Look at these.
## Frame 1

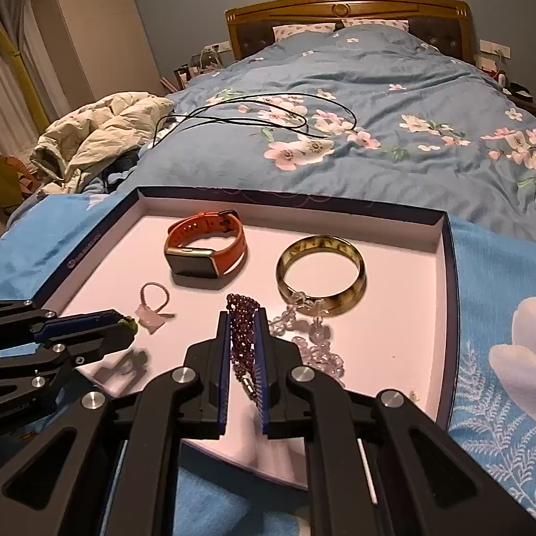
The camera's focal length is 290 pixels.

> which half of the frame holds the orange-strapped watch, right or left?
Left
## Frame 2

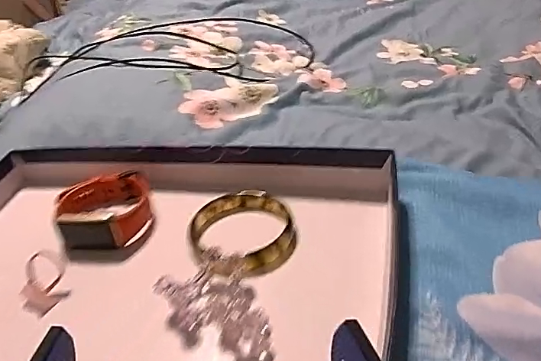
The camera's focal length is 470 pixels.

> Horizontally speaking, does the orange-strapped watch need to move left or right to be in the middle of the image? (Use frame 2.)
Right
